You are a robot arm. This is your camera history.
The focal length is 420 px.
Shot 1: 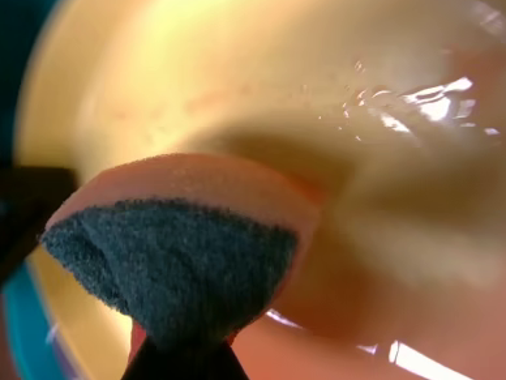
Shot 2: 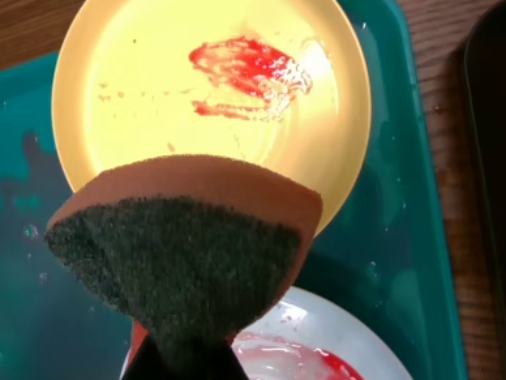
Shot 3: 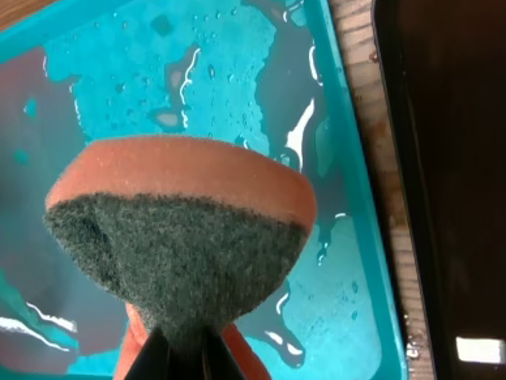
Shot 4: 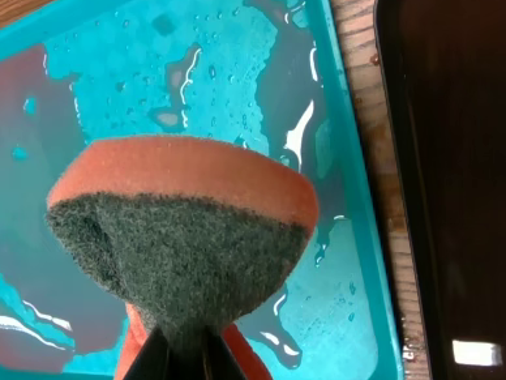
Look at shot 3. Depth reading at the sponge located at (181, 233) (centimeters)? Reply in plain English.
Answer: Looking through the camera, the sponge located at (181, 233) is about 8.2 cm away.
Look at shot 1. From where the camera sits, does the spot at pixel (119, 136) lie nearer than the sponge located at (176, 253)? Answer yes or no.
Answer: No
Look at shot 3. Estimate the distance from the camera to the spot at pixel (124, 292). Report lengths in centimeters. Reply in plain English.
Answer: As far as I can tell, the spot at pixel (124, 292) is 8.6 cm from the camera.
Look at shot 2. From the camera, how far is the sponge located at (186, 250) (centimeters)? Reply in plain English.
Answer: Relative to the camera, the sponge located at (186, 250) sits at a depth of 8.1 cm.
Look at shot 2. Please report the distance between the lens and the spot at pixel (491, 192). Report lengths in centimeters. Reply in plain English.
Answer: The distance between the lens and the spot at pixel (491, 192) is 23.8 cm.
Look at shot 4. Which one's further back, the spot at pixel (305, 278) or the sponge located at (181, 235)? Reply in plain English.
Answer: Of the spot at pixel (305, 278) and the sponge located at (181, 235), the one with the larger depth is the spot at pixel (305, 278).
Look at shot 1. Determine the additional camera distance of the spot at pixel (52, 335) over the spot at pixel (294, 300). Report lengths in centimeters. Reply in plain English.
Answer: Measured from the camera, the spot at pixel (52, 335) sits behind the spot at pixel (294, 300) by 6.1 cm.
